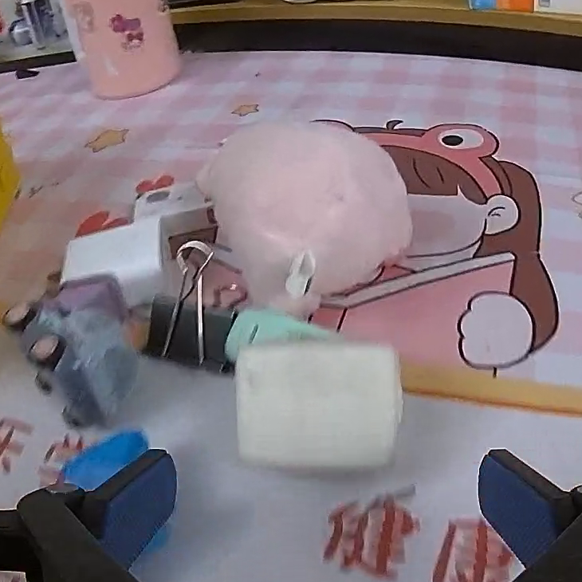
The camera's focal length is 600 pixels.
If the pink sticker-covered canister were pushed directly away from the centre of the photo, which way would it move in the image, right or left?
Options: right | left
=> left
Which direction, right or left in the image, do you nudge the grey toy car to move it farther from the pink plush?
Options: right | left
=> left
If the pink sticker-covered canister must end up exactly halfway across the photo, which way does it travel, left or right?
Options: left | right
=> right
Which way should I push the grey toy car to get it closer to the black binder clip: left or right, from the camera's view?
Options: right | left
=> right
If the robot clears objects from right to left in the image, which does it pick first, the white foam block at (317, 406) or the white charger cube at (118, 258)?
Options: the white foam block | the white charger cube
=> the white foam block
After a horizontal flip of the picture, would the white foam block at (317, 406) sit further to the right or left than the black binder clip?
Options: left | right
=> left
